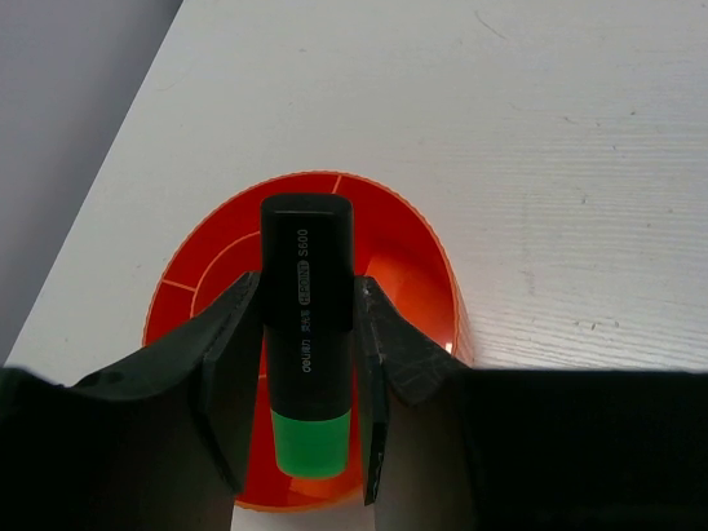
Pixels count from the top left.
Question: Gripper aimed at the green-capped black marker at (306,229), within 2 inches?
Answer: yes

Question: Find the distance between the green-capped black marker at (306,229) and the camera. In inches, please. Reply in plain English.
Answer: The depth is 5.2 inches.

